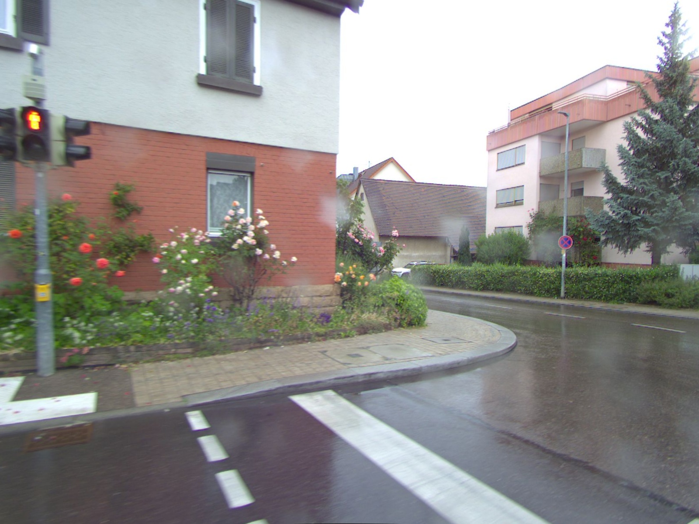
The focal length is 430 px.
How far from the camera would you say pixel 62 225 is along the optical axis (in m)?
6.48

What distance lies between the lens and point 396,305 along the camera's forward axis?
9.22 metres

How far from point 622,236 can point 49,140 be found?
20843 mm

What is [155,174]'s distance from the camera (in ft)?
24.3

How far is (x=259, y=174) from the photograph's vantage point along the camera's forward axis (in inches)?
328

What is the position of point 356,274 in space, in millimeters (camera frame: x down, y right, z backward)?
(243, 145, -8751)

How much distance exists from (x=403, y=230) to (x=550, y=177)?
13.1 metres

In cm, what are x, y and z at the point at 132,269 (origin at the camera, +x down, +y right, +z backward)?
(13, -371, -734)

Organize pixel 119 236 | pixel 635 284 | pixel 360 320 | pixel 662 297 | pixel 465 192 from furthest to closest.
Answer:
pixel 465 192 → pixel 635 284 → pixel 662 297 → pixel 360 320 → pixel 119 236

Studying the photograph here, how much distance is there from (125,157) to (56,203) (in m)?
1.27

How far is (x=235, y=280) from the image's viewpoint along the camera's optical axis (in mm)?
7245

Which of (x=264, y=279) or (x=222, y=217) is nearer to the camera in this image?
(x=222, y=217)

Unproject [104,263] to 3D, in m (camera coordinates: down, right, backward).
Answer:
(0.02, -3.24, -5.70)

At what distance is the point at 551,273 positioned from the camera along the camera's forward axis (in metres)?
20.3

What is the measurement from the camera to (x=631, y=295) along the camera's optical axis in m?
17.1

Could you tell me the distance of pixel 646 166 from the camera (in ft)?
62.4

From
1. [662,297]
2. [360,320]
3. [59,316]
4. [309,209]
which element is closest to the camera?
[59,316]

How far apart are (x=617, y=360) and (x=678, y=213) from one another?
6.35 metres

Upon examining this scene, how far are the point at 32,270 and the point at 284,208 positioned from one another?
176 inches

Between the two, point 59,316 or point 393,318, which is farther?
point 393,318

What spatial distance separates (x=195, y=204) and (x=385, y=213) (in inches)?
1299

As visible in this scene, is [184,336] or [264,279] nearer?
[184,336]

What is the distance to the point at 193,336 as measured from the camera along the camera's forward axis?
20.2ft
